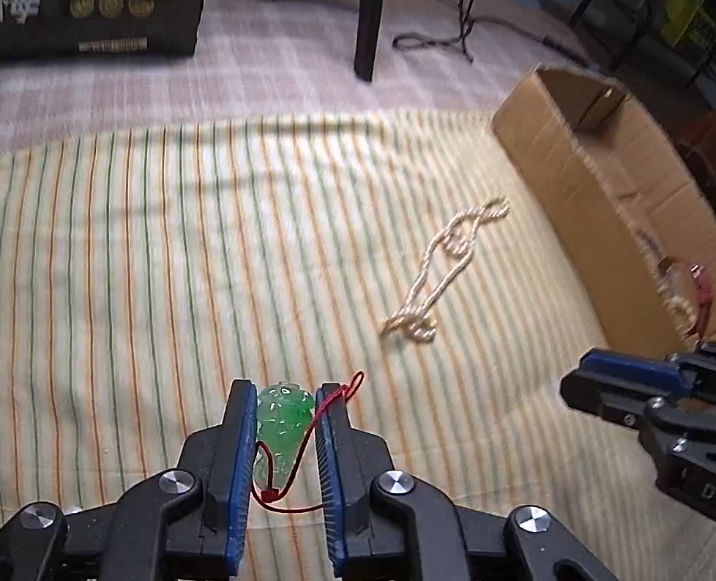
Question: does the surface at (x=274, y=462) sit closer to the lens than the surface at (x=499, y=201) does
True or false?
Answer: true

Question: distance from camera to the surface at (x=414, y=235)? Answer in inches.
Answer: 10.0 in

Question: So how far away from us is the surface at (x=630, y=348) in this picture? Answer in inches.
Answer: 10.0 in

Question: Tell me the distance between the surface at (x=83, y=219) and the surface at (x=557, y=524). Answer in inches.
Answer: 8.6 in

Question: the depth at the surface at (x=557, y=524)? Answer in inches.
Answer: 2.8 in

